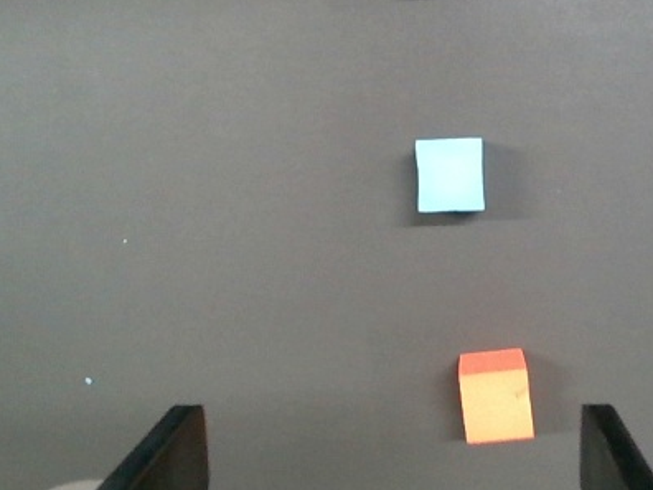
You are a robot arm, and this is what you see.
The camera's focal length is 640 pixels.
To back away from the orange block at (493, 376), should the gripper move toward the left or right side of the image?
left
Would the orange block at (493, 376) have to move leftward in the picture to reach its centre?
yes
